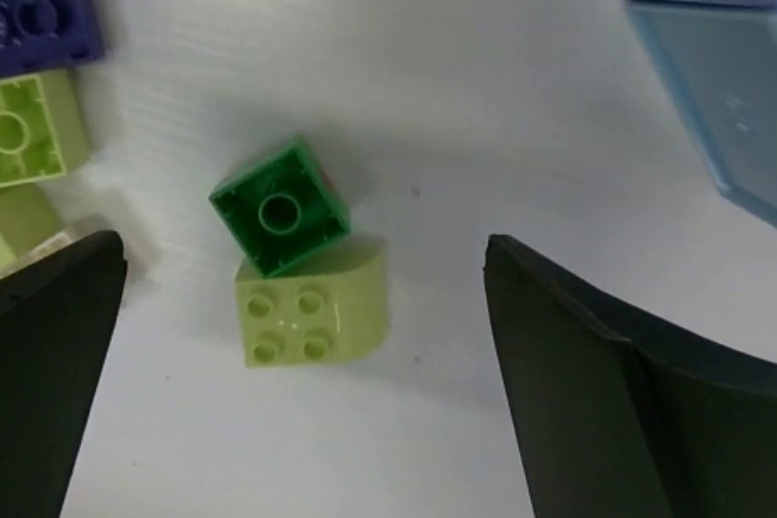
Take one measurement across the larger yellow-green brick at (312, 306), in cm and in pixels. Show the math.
Physical size ≈ 5.0 cm
Edge pixels: (240, 315), (386, 297)
Apparent size = √((386 − 240)² + (315 − 297)²) = 147 px
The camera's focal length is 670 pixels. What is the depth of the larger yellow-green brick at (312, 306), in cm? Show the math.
Depth = focal length × physical size / apparent size = 670 × 5.0 / 147 = 22.8 cm
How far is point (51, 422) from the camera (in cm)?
11.2
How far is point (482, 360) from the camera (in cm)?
23.4
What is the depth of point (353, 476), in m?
0.249
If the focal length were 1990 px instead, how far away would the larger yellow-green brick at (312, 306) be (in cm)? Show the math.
Depth = focal length × physical size / apparent size = 1990 × 5.0 / 147 = 67.7 cm
